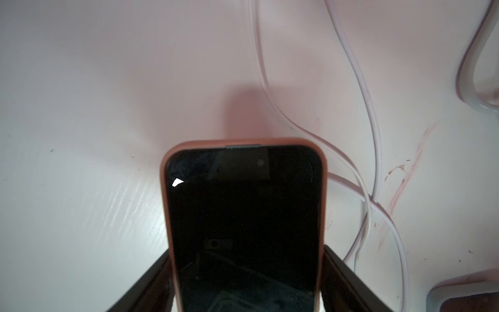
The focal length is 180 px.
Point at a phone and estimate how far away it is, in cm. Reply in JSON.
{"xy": [243, 190], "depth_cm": 7.8}
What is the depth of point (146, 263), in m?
0.144
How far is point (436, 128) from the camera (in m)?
0.149
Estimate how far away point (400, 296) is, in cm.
16.4
